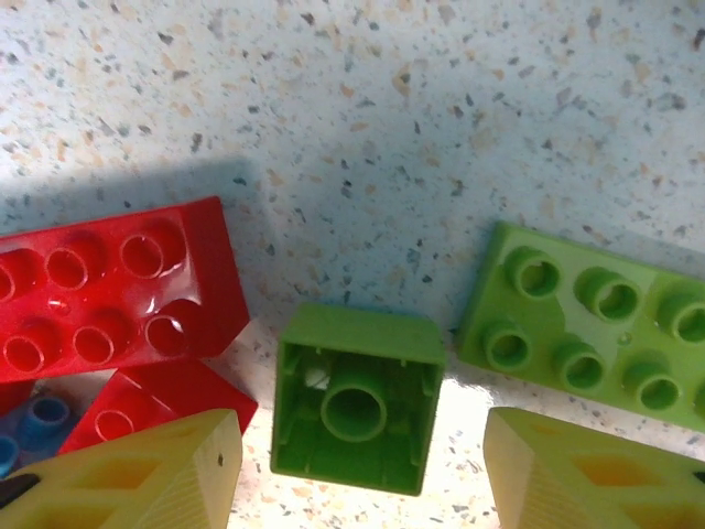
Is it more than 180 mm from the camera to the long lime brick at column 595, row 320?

no

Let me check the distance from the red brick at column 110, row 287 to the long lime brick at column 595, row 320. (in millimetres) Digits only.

100

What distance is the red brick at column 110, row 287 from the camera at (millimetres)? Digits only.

88

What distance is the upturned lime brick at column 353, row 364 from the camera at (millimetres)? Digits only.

89

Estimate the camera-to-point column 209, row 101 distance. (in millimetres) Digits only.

94

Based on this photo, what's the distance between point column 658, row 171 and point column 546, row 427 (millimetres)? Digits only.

58

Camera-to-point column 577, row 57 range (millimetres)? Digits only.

85

